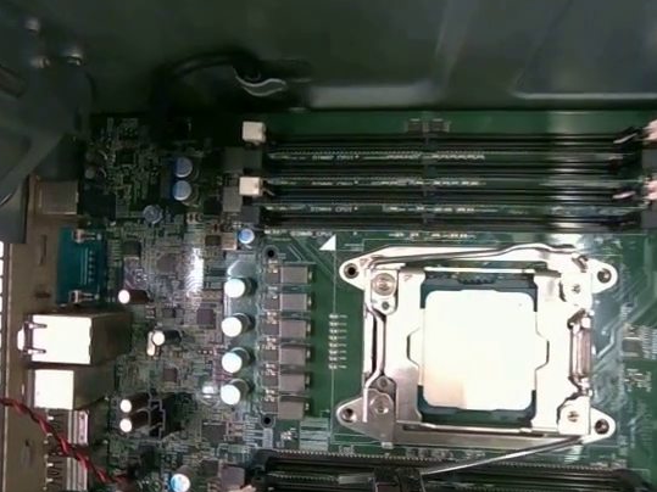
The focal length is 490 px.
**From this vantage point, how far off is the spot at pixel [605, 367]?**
18 cm

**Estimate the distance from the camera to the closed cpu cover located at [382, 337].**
18 cm

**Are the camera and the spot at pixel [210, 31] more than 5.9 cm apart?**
yep

